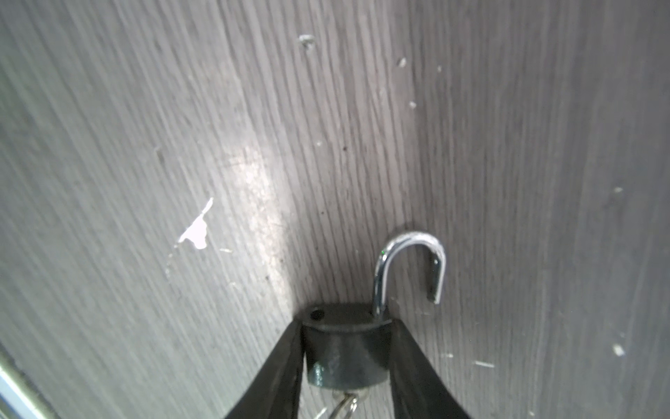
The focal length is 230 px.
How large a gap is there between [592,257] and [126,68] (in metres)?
0.165

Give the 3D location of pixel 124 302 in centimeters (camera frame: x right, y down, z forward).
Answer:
(-8.7, 3.8, 9.2)

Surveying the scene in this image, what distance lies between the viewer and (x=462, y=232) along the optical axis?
0.083 m

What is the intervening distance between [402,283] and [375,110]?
2.34 inches

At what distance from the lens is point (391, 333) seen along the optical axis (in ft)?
0.280

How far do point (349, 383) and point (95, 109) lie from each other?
0.383ft

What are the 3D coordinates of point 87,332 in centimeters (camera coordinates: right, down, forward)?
(-10.6, 5.1, 9.7)

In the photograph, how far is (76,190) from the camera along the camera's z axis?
0.078 meters

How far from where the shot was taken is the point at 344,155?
0.075 meters

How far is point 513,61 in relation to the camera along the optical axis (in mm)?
67

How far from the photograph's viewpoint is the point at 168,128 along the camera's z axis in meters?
0.072

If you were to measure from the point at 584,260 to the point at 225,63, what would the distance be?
138 mm

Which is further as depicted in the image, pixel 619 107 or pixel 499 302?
pixel 499 302

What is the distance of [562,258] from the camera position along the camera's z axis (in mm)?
87

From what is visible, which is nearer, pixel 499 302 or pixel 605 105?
pixel 605 105

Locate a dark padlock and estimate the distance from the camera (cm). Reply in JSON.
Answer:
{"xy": [346, 359], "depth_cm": 8.2}

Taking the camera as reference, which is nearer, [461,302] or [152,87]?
[152,87]

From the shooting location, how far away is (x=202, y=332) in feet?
0.318

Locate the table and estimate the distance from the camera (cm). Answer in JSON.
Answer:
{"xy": [145, 145], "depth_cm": 7.3}
